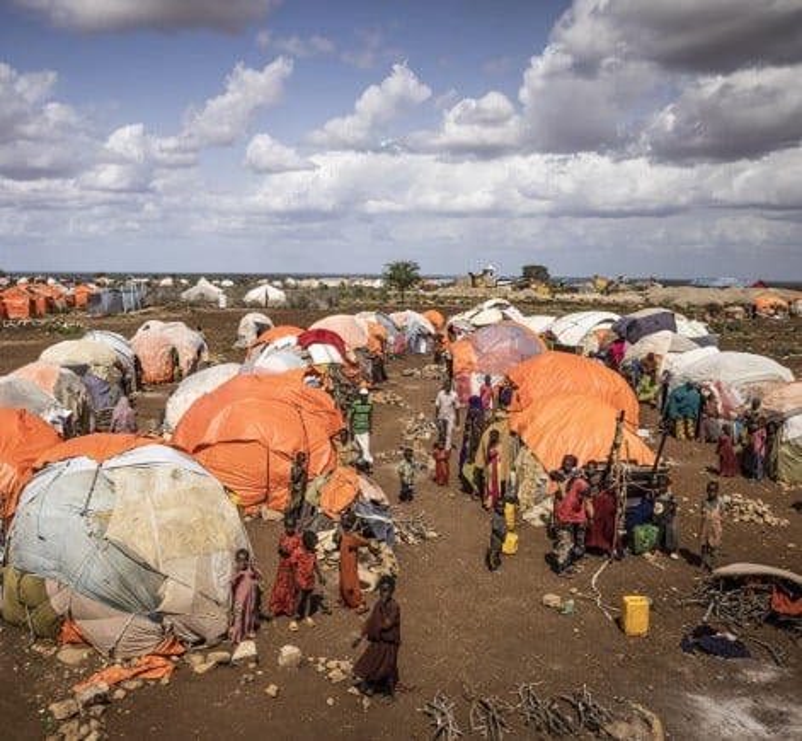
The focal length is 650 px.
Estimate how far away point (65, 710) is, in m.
7.293
